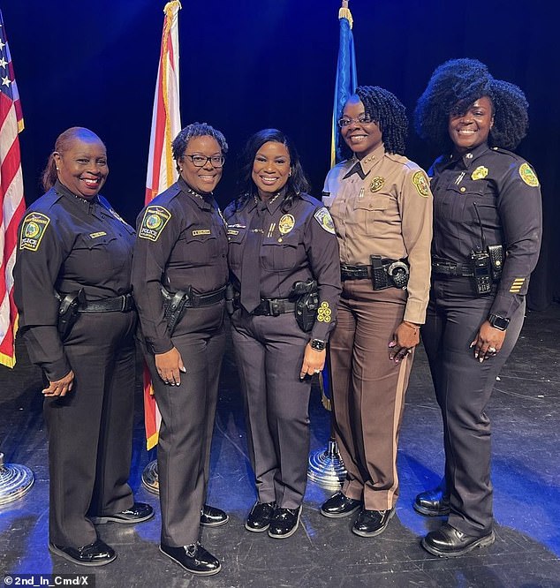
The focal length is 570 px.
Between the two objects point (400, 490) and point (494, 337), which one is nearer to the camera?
point (494, 337)

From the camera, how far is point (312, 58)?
19.5ft

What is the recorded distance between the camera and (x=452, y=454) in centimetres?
227

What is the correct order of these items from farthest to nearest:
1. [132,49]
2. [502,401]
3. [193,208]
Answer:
[132,49] → [502,401] → [193,208]

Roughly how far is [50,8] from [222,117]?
189cm

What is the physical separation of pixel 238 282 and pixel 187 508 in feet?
2.87

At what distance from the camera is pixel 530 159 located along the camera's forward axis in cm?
666

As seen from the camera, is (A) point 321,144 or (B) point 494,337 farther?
(A) point 321,144

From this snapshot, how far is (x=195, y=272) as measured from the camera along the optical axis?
6.68 feet

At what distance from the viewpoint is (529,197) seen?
205 centimetres

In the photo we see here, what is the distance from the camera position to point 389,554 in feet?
7.12

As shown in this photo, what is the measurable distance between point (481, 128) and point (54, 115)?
4896 mm

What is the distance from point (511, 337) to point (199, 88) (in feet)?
15.6

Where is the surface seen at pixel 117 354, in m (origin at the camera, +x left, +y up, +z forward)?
(0.63, -0.24, 2.20)

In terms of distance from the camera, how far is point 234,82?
594 centimetres

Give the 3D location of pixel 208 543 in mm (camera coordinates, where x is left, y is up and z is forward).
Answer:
(284, -986, 2236)

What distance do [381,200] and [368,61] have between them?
4.44 m

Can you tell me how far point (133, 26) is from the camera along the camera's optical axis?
18.4 feet

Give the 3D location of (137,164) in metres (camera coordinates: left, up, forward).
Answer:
(1.52, 1.38, 6.03)

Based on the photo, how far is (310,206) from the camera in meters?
2.20

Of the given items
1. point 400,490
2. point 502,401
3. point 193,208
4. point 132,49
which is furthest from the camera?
point 132,49

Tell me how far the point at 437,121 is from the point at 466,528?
1.65m

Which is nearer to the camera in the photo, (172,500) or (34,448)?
(172,500)
